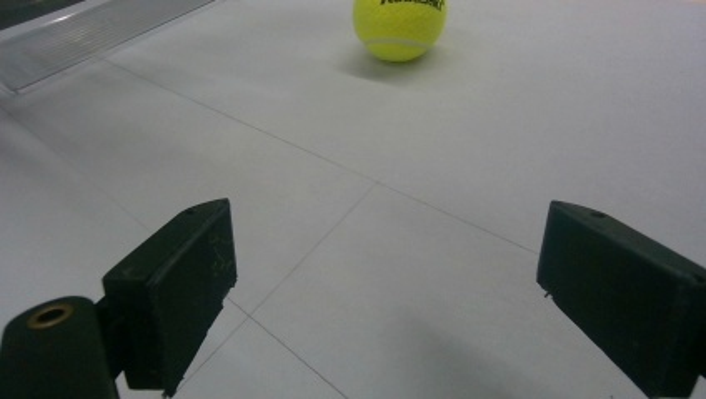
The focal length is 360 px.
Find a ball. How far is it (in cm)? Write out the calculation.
Pixel: (400, 25)
Opposite edges: (355, 31), (442, 31)
Span in pixels = 442 - 355 = 87 px
True span ≈ 6.1 cm
Depth = focal length × true span / span in pixels = 360 × 6.1 / 87 = 25.2 cm
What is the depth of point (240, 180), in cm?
21.1
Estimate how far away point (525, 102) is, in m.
0.230
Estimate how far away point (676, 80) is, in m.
0.230
